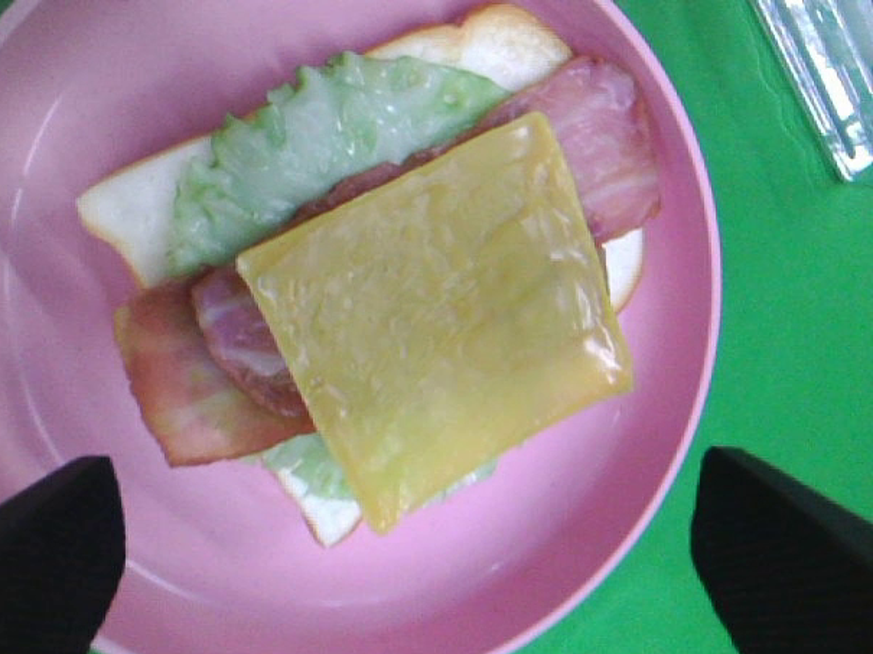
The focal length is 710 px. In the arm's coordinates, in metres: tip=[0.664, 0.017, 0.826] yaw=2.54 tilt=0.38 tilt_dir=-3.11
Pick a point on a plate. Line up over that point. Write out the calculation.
Plate: at (75, 87)
Where the gripper would land: (343, 425)
Error right in the picture ≈ -0.056 m
Error up in the picture ≈ 0.076 m
Picture right, in the arm's axes = (cos(yaw), sin(yaw)) = (cos(2.54), sin(2.54)) = (-0.824, 0.566)
Picture up, in the arm's axes = (-sin(yaw), cos(yaw)) = (-0.566, -0.824)
Move = error right × picture right + error up × picture up = -0.056 × (-0.824, 0.566) + 0.076 × (-0.566, -0.824) = (0.003, -0.094) m
Target = tip + move = (0.664, 0.017) + (0.003, -0.094) = (0.667, -0.077) m
Distance to move = √(0.003² + (-0.094)²) = 0.094 m
Lined up before moving (within 0.02 m)? 0.094 ≥ 0.02, so no
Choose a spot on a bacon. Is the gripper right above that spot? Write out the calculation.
Bacon: at (201, 419)
Where the gripper would land: (343, 425)
Error right in the picture ≈ -0.030 m
Error up in the picture ≈ 0.000 m
Picture right, in the arm's axes = (cos(yaw), sin(yaw)) = (cos(2.54), sin(2.54)) = (-0.824, 0.566)
Picture up, in the arm's axes = (-sin(yaw), cos(yaw)) = (-0.566, -0.824)
Move = error right × picture right + error up × picture up = -0.030 × (-0.824, 0.566) + 0.000 × (-0.566, -0.824) = (0.025, -0.017) m
Target = tip + move = (0.664, 0.017) + (0.025, -0.017) = (0.689, 0.000) m
Distance to move = √(0.025² + (-0.017)²) = 0.030 m
Lined up (within 0.02 m)? 0.030 ≥ 0.02, so no
